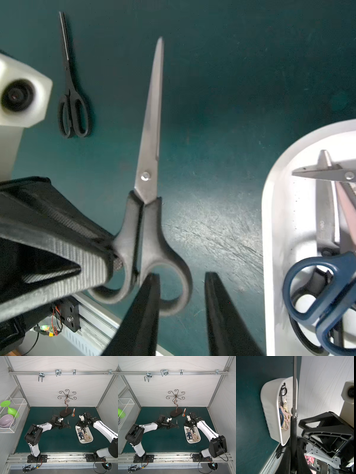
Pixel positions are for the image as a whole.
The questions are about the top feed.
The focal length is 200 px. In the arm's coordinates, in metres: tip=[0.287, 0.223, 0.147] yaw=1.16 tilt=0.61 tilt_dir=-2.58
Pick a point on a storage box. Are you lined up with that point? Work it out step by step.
Storage box: at (269, 201)
Where the gripper would land if it went straight down: (189, 270)
Gap right in the image ~ 0.033 m
Gap up in the image ~ 0.030 m
Image right, in the arm's axes = (cos(yaw), sin(yaw)) = (cos(1.16), sin(1.16)) = (0.399, 0.917)
Image up, in the arm's axes = (-sin(yaw), cos(yaw)) = (-0.917, 0.399)
Move = gap right * image right + gap up * image up = 0.033 * (0.399, 0.917) + 0.030 * (-0.917, 0.399) = (-0.014, 0.042) m
New position = tip + move = (0.287, 0.223) + (-0.014, 0.042) = (0.273, 0.265) m
Length of the move = sqrt((-0.014)**2 + 0.042**2) = 0.044 m
Lined up (within 0.02 m)? 0.044 >= 0.02, so no
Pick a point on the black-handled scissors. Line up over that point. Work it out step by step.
Black-handled scissors: at (149, 147)
Where the gripper would land if it went straight down: (189, 270)
Gap right in the image ~ -0.020 m
Gap up in the image ~ 0.062 m
Image right, in the arm's axes = (cos(yaw), sin(yaw)) = (cos(1.16), sin(1.16)) = (0.399, 0.917)
Image up, in the arm's axes = (-sin(yaw), cos(yaw)) = (-0.917, 0.399)
Move = gap right * image right + gap up * image up = -0.020 * (0.399, 0.917) + 0.062 * (-0.917, 0.399) = (-0.065, 0.006) m
New position = tip + move = (0.287, 0.223) + (-0.065, 0.006) = (0.222, 0.229) m
Length of the move = sqrt((-0.065)**2 + 0.006**2) = 0.065 m
Lined up already (within 0.02 m)? 0.065 >= 0.02, so no
